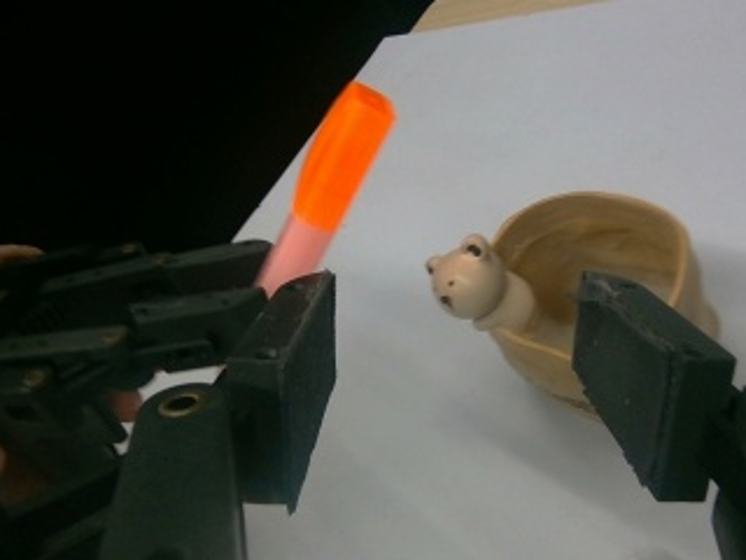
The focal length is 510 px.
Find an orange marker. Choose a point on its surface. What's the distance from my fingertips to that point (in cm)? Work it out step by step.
Where the fingertips would meet: at (451, 308), depth ≈ 11.2 cm
Orange marker: at (360, 120), depth ≈ 13.9 cm
Forward = object depth - fingertip depth = 13.9 - 11.2 = 2.7 cm
Right of the fingertips ≈ -2.3 cm
Down from the fingertips ≈ -5.0 cm
Total distance = √(forward² + right² + down²) = √(2.7² + (-2.3)² + (-5.0)²) = 6.1 cm
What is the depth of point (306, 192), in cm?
15.0
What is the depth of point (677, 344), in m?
0.063
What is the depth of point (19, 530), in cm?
6.3
